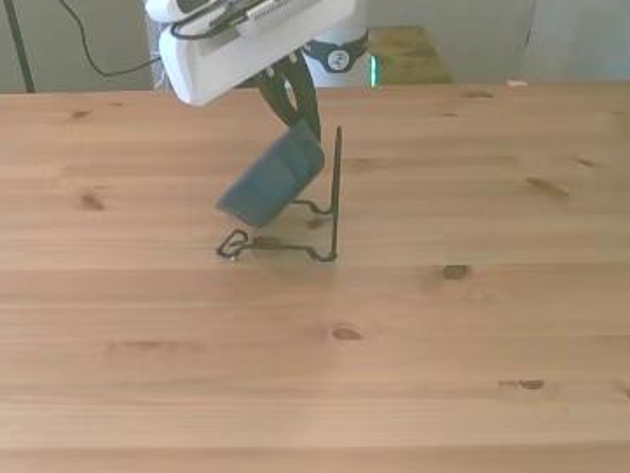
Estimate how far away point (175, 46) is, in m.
0.607
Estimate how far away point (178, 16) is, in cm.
59.6
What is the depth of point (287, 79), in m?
0.676
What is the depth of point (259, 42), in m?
0.646
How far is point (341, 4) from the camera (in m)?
0.674
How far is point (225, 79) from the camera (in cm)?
63.8
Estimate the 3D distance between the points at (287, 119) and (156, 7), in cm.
17.4
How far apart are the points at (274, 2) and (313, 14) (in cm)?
4.2
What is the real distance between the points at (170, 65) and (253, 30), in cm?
8.6
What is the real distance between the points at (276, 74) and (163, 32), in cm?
11.7
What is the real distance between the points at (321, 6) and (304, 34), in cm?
3.2
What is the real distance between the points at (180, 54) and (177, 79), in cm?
2.5
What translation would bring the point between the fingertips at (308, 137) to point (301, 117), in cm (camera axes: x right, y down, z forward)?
-0.9, -1.9, -2.0
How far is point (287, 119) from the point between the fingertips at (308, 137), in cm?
3.2
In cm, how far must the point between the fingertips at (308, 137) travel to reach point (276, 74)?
8.0
